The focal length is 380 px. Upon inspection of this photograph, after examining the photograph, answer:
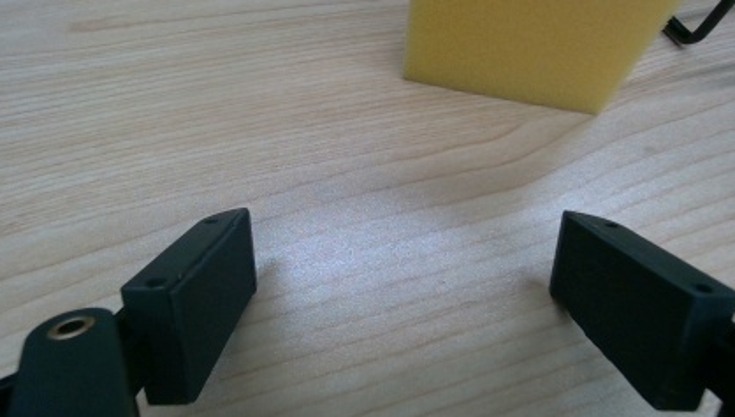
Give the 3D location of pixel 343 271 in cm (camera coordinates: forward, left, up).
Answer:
(10.5, 0.7, -1.7)

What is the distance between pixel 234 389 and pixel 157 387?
0.032 m

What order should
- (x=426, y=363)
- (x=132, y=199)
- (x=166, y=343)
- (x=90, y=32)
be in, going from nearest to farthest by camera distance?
(x=166, y=343) < (x=426, y=363) < (x=132, y=199) < (x=90, y=32)

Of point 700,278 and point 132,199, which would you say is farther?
point 132,199

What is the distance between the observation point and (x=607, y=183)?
0.119 meters

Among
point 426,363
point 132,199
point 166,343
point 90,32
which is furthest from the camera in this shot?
point 90,32

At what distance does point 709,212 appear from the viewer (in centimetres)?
11.4

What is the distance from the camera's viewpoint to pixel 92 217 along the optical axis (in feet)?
0.370

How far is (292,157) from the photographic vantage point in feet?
0.405

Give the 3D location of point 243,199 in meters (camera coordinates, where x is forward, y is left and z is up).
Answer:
(0.116, 0.038, 0.003)

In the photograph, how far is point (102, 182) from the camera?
119 millimetres

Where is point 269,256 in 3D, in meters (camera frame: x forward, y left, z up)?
(0.108, 0.028, -0.013)

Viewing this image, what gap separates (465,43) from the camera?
119 millimetres

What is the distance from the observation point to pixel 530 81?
0.125 meters

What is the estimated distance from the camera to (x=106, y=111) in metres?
0.132

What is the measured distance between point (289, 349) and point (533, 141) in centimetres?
9.9

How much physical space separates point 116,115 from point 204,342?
10.3cm

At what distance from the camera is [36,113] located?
131 millimetres

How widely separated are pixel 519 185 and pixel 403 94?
51 mm

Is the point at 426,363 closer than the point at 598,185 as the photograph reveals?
Yes

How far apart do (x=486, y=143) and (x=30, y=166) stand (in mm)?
147

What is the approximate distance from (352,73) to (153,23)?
0.086m

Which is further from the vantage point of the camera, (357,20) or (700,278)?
(357,20)
